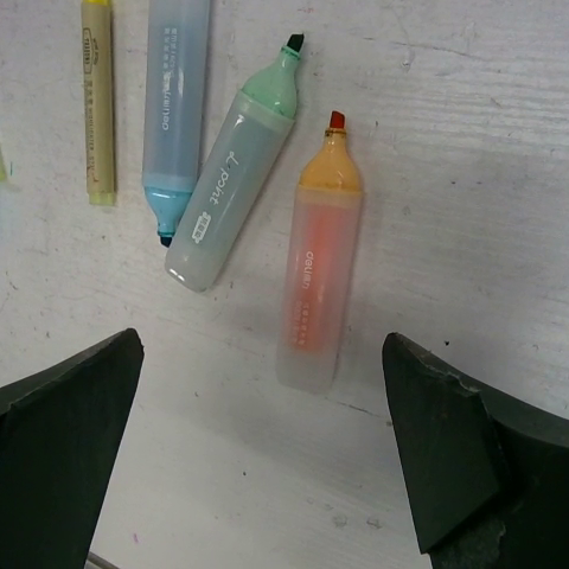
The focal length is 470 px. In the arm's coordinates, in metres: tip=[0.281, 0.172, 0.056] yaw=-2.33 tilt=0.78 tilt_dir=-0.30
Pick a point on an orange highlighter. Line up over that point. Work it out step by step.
Orange highlighter: at (321, 273)
Going straight down, the gripper lands at: (294, 321)
Gap right in the image ≈ 0.010 m
Gap up in the image ≈ 0.019 m
Image right, in the arm's axes = (cos(yaw), sin(yaw)) = (cos(-2.33), sin(-2.33)) = (-0.688, -0.725)
Image up, in the arm's axes = (-sin(yaw), cos(yaw)) = (0.725, -0.688)
Move = gap right * image right + gap up * image up = 0.010 * (-0.688, -0.725) + 0.019 * (0.725, -0.688) = (0.007, -0.020) m
New position = tip + move = (0.281, 0.172) + (0.007, -0.020) = (0.288, 0.152) m
Length of the move = sqrt(0.007^2 + (-0.020)^2) = 0.021 m
Already lined up (within 0.02 m)? 0.021 >= 0.02, so no
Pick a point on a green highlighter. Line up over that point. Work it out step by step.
Green highlighter: at (238, 190)
Going straight down, the gripper lands at: (294, 321)
Gap right in the image ≈ -0.023 m
Gap up in the image ≈ 0.049 m
Image right, in the arm's axes = (cos(yaw), sin(yaw)) = (cos(-2.33), sin(-2.33)) = (-0.688, -0.725)
Image up, in the arm's axes = (-sin(yaw), cos(yaw)) = (0.725, -0.688)
Move = gap right * image right + gap up * image up = -0.023 * (-0.688, -0.725) + 0.049 * (0.725, -0.688) = (0.051, -0.017) m
New position = tip + move = (0.281, 0.172) + (0.051, -0.017) = (0.332, 0.155) m
Length of the move = sqrt(0.051^2 + (-0.017)^2) = 0.054 m
Already lined up (within 0.02 m)? 0.054 >= 0.02, so no
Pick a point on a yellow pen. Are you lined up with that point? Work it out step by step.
Yellow pen: at (97, 101)
Going straight down, the gripper lands at: (294, 321)
Gap right in the image ≈ -0.090 m
Gap up in the image ≈ 0.085 m
Image right, in the arm's axes = (cos(yaw), sin(yaw)) = (cos(-2.33), sin(-2.33)) = (-0.688, -0.725)
Image up, in the arm's axes = (-sin(yaw), cos(yaw)) = (0.725, -0.688)
Move = gap right * image right + gap up * image up = -0.090 * (-0.688, -0.725) + 0.085 * (0.725, -0.688) = (0.124, 0.007) m
New position = tip + move = (0.281, 0.172) + (0.124, 0.007) = (0.405, 0.179) m
Length of the move = sqrt(0.124^2 + 0.007^2) = 0.124 m
Lined up (within 0.02 m)? 0.124 >= 0.02, so no
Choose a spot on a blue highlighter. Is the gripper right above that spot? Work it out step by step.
Blue highlighter: at (176, 95)
Going straight down, the gripper lands at: (294, 321)
Gap right in the image ≈ -0.047 m
Gap up in the image ≈ 0.083 m
Image right, in the arm's axes = (cos(yaw), sin(yaw)) = (cos(-2.33), sin(-2.33)) = (-0.688, -0.725)
Image up, in the arm's axes = (-sin(yaw), cos(yaw)) = (0.725, -0.688)
Move = gap right * image right + gap up * image up = -0.047 * (-0.688, -0.725) + 0.083 * (0.725, -0.688) = (0.093, -0.023) m
New position = tip + move = (0.281, 0.172) + (0.093, -0.023) = (0.374, 0.149) m
Length of the move = sqrt(0.093^2 + (-0.023)^2) = 0.096 m
Lined up (within 0.02 m)? 0.096 >= 0.02, so no
